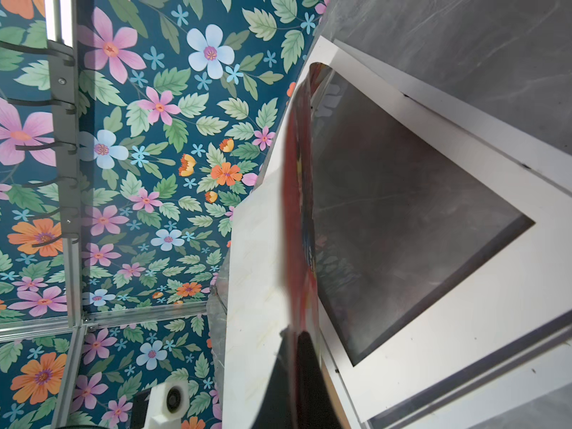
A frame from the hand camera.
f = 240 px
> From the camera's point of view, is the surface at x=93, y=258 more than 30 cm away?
Yes
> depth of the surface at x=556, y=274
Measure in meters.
0.178 m
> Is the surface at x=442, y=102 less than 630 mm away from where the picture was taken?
Yes
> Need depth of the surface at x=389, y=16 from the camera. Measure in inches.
12.7 in
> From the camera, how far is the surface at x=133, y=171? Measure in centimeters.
57.3 cm
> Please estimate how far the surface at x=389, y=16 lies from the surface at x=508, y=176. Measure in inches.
10.3 in
